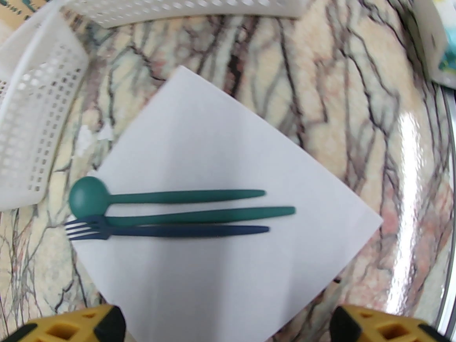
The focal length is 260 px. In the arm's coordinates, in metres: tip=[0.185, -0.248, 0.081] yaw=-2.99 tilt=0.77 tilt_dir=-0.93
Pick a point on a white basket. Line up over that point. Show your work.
White basket: pixel (108, 13)
Spot straight below the gripper: (261, 285)
Error right in the picture: about -0.156 m
Error up in the picture: about 0.282 m
Picture right, in the arm's axes = (cos(yaw), sin(yaw)) = (cos(-2.99), sin(-2.99)) = (-0.989, -0.151)
Picture up, in the arm's axes = (-sin(yaw), cos(yaw)) = (0.151, -0.989)
Move = error right * picture right + error up * picture up = -0.156 * (-0.989, -0.151) + 0.282 * (0.151, -0.989) = (0.197, -0.255) m
Goal = tip + move = (0.185, -0.248) + (0.197, -0.255) = (0.382, -0.503) m
Distance to move = sqrt(0.197^2 + (-0.255)^2) = 0.322 m
Lined up before moving (within 0.02 m)? 0.322 >= 0.02, so no
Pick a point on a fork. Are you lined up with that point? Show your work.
Fork: pixel (98, 229)
Spot straight below the gripper: (261, 285)
Error right in the picture: about -0.137 m
Error up in the picture: about 0.036 m
Picture right, in the arm's axes = (cos(yaw), sin(yaw)) = (cos(-2.99), sin(-2.99)) = (-0.989, -0.151)
Picture up, in the arm's axes = (-sin(yaw), cos(yaw)) = (0.151, -0.989)
Move = error right * picture right + error up * picture up = -0.137 * (-0.989, -0.151) + 0.036 * (0.151, -0.989) = (0.141, -0.015) m
Goal = tip + move = (0.185, -0.248) + (0.141, -0.015) = (0.326, -0.263) m
Distance to move = sqrt(0.141^2 + (-0.015)^2) = 0.142 m
Lined up (within 0.02 m)? 0.142 >= 0.02, so no
